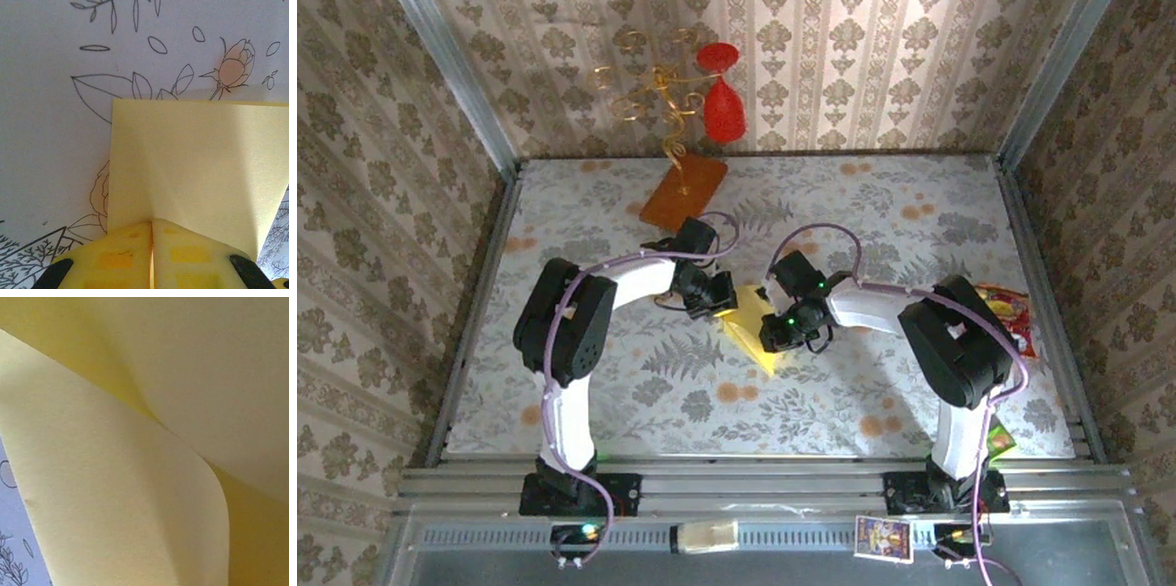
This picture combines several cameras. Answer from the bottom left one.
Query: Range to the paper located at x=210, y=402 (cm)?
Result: 8.2 centimetres
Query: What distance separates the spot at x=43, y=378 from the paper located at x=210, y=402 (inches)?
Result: 1.8 inches
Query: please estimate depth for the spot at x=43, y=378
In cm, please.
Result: 10.5 centimetres
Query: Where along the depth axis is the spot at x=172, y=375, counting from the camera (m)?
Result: 0.086 metres
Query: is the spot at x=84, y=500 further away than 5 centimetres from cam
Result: Yes
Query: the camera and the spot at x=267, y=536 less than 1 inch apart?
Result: No
